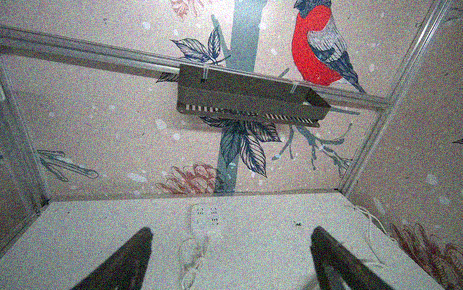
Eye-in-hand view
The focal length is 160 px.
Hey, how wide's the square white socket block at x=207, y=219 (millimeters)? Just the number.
98

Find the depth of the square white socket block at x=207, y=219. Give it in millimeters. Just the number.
491

